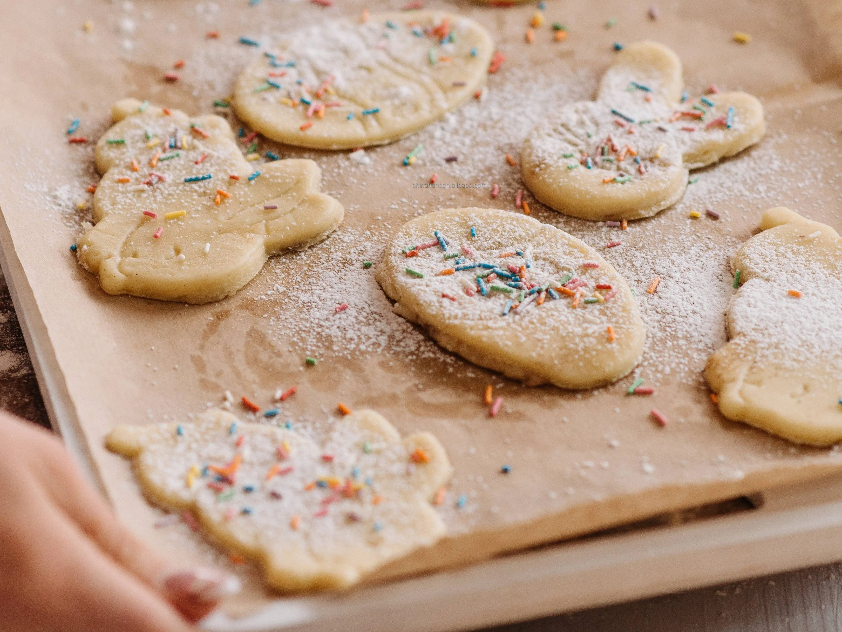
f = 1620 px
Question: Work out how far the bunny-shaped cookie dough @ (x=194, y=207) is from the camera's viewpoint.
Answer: 42 cm

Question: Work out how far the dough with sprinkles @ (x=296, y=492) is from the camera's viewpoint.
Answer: 35 cm

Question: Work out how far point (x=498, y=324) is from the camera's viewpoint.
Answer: 38 cm

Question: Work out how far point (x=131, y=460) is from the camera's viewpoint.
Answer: 36 cm

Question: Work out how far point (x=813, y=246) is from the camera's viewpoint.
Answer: 40 cm

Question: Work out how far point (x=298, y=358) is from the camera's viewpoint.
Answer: 39 cm

